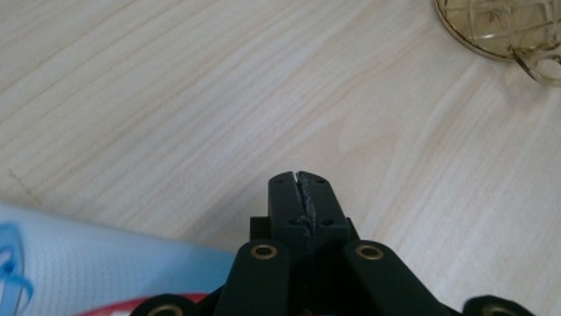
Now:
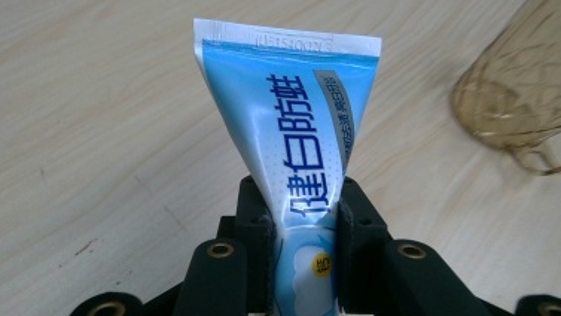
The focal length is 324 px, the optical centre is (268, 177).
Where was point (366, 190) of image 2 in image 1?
[316, 125]
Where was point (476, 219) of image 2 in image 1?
[472, 155]
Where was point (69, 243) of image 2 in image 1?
out of view
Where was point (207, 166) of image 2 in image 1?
[79, 107]
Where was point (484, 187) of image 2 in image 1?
[482, 110]
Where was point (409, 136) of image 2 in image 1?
[377, 48]
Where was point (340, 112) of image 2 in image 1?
moved
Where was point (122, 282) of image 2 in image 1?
out of view
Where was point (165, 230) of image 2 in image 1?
[9, 205]
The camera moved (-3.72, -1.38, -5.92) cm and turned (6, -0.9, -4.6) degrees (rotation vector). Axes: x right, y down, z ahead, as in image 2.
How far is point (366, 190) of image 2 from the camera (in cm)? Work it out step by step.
In image 1: (316, 125)
Lens distortion: small
Without the rotation = (316, 125) rotated by (-6, 0.9, 4.6) degrees = (323, 163)
Shift in x = 323 - 366 = -43 px
Pixels from centre = 323 - 268 = 55 px
Depth = (focal length * move right - pixels from centre * move ahead) / shift = (324 * (-3.72) - 55 * (-5.92)) / (-43) = (-1205.28 - (-325.6)) / (-43) = -879.68 / (-43) = 20.5 cm
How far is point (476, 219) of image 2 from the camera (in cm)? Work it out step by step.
In image 1: (472, 155)
Lens distortion: small
Without the rotation = (472, 155) rotated by (-6, 0.9, 4.6) degrees = (479, 206)
Shift in y = 206 - 219 = -13 px
Pixels from centre = 206 - 177 = 29 px
Depth = (focal length * move down - pixels from centre * move ahead) / shift = (324 * (-1.38) - 29 * (-5.92)) / (-13) = (-447.12 - (-171.68)) / (-13) = -275.44 / (-13) = 21.2 cm
